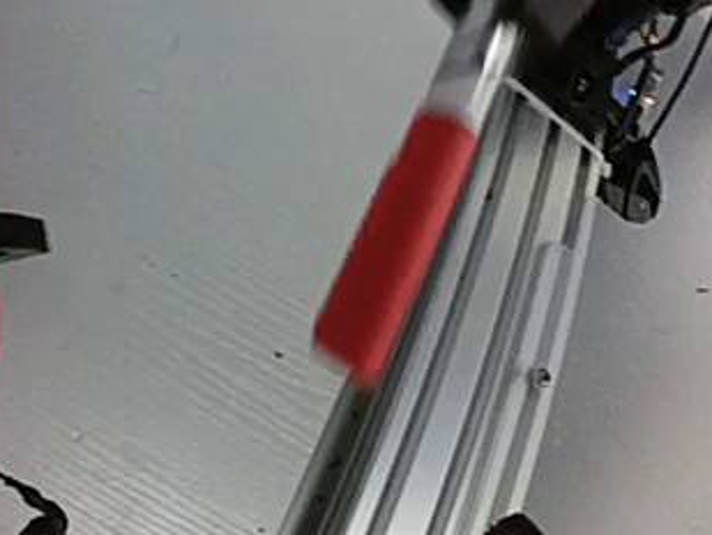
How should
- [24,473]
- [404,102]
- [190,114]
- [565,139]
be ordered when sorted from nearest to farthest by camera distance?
[24,473] → [190,114] → [404,102] → [565,139]

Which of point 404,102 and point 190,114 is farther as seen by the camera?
point 404,102

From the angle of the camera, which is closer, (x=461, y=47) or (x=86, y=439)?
(x=461, y=47)

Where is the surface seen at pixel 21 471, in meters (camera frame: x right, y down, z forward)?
(-0.121, 0.078, 0.266)

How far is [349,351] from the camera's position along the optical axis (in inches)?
4.47

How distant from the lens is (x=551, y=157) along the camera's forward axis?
1.541ft

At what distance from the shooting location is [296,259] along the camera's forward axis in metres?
0.36

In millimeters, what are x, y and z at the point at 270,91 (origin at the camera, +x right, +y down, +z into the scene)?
(-42, -87, 379)

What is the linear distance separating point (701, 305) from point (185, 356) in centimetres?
37.0

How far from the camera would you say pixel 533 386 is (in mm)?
401

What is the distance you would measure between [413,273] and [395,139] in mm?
308

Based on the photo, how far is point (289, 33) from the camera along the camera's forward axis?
0.40 meters

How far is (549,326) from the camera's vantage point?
0.42 meters

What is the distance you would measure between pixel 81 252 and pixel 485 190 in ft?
0.73

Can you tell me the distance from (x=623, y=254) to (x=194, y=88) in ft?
0.94

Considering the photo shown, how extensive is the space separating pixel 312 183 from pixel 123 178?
95 millimetres

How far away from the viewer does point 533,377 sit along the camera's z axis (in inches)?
15.78

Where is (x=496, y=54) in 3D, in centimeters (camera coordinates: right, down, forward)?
(2.2, -3.2, 11.7)

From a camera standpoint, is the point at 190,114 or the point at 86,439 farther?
the point at 190,114

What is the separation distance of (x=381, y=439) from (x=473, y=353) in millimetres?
72

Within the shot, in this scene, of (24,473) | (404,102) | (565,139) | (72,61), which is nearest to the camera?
(24,473)

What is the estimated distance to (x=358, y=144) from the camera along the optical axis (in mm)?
400

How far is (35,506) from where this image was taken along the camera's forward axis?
0.872 ft
